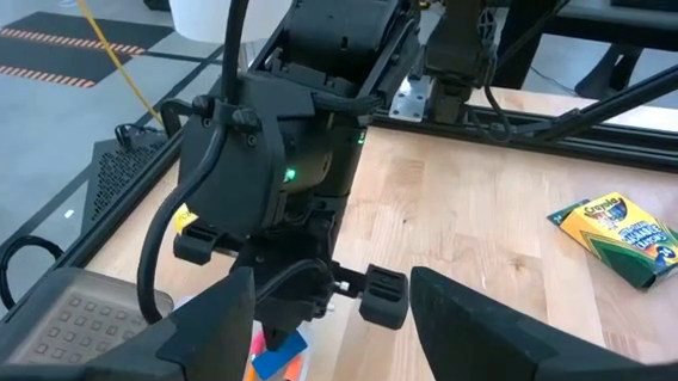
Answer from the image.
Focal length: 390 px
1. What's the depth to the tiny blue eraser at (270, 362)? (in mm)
around 337 mm
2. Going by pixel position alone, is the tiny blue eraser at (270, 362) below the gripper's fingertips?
yes
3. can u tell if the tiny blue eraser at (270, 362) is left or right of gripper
left
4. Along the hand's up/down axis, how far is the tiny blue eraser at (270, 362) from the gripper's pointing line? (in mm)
down 177 mm
